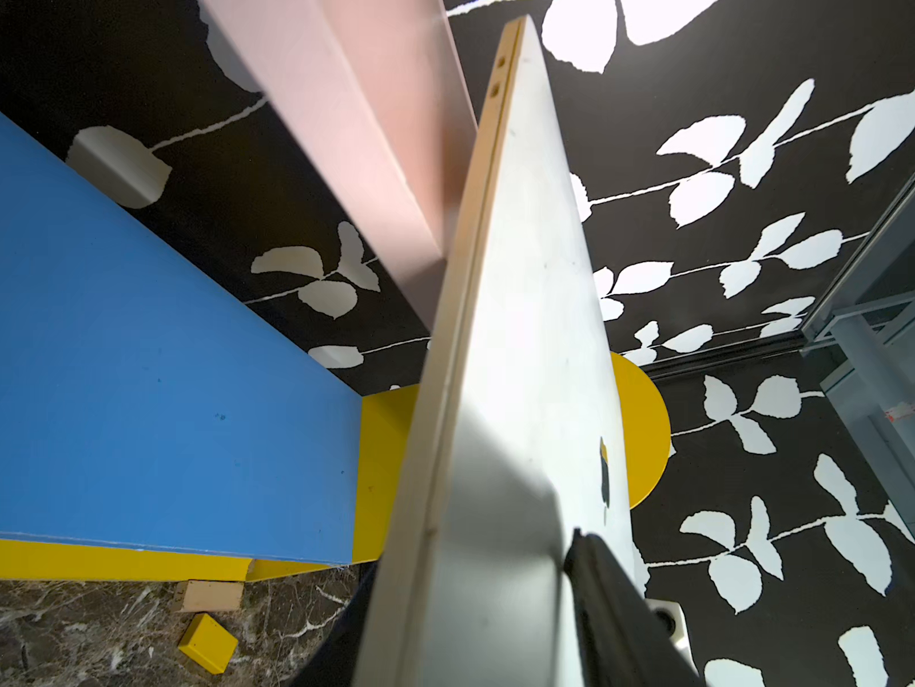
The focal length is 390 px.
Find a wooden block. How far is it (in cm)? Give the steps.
Location: (198, 595)
Endpoints: (174, 596), (241, 596)
Apparent size = 241 - 174 = 67 px
Real size ≈ 6.9 cm
Distance = focal length · real size / apparent size = 390 · 6.9 / 67 = 40.2 cm
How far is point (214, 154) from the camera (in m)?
0.367
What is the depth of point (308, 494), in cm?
40.7
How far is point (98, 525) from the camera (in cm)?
22.8
